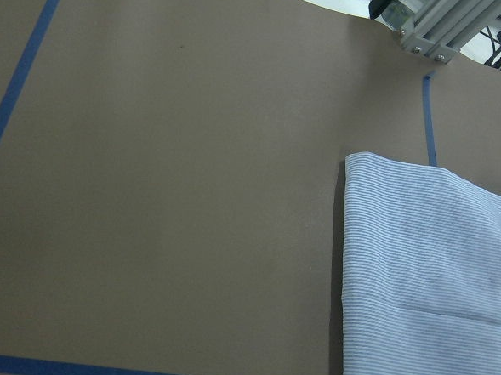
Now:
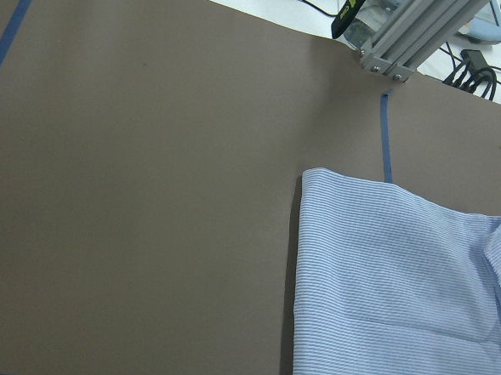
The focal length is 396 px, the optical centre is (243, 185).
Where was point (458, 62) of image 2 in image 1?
[498, 45]
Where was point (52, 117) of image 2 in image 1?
[91, 101]
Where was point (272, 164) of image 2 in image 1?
[314, 148]
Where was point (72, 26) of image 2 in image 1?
[108, 8]
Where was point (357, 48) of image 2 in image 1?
[396, 29]
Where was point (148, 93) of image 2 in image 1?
[186, 76]
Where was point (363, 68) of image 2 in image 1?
[404, 49]
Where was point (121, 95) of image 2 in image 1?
[159, 78]
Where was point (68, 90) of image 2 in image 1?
[106, 73]
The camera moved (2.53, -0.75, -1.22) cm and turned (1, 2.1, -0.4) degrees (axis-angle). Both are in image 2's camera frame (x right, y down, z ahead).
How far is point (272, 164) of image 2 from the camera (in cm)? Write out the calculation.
Match in image 1: (314, 148)
Lens distortion: small
Corrected for the turn = (314, 148) rotated by (-1, -2.1, 0.4) degrees = (299, 156)
Shift in x = 299 - 272 = 27 px
Pixels from centre = 299 - 243 = 56 px
Depth = (focal length * move right - pixels from centre * move ahead) / shift = (396 * 2.53 - 56 * (-1.22)) / 27 = (1001.88 - (-68.32)) / 27 = 1070.2 / 27 = 39.6 cm
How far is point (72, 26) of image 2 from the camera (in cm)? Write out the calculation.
Match in image 1: (108, 8)
Lens distortion: small
Corrected for the turn = (108, 8) rotated by (-1, -2.1, 0.4) degrees = (94, 13)
Shift in x = 94 - 72 = 22 px
Pixels from centre = 94 - 243 = -149 px
Depth = (focal length * move right - pixels from centre * move ahead) / shift = (396 * 2.53 - (-149) * (-1.22)) / 22 = (1001.88 - 181.78) / 22 = 820.1 / 22 = 37.3 cm
